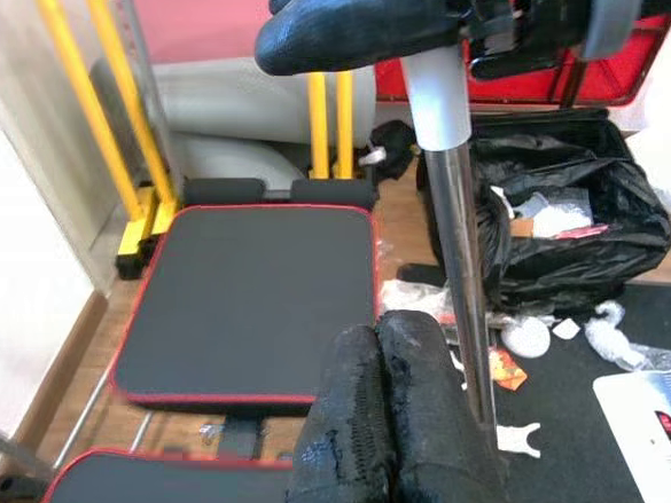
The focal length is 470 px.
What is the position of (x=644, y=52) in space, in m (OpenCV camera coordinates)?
(0.817, -0.528, 1.186)

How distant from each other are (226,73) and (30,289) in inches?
22.87

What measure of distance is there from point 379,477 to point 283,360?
1.299 ft

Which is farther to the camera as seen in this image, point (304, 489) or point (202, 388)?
point (202, 388)

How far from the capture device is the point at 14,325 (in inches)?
31.68

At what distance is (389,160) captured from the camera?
4.362 ft

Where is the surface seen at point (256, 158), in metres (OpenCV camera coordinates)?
(-0.182, -0.218, 1.092)

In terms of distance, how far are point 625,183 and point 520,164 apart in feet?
0.731

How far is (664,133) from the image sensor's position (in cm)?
120.2

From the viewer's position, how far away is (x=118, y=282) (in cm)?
113.1

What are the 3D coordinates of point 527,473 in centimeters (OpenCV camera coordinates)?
(32.6, 37.8, 76.1)

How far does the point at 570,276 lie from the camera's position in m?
0.919

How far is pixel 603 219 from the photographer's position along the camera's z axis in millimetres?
1010

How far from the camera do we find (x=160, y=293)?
20.20 inches

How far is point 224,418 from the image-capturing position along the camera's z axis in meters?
0.434

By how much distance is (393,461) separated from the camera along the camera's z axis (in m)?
0.062

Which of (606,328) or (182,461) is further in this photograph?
(606,328)

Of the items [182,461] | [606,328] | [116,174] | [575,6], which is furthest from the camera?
[116,174]

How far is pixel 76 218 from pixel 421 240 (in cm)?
80.5

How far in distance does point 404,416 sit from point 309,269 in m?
0.460

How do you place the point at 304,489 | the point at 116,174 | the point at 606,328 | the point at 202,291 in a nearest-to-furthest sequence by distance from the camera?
the point at 304,489, the point at 202,291, the point at 606,328, the point at 116,174

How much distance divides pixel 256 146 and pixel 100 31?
0.374 m

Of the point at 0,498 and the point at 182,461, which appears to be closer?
the point at 182,461
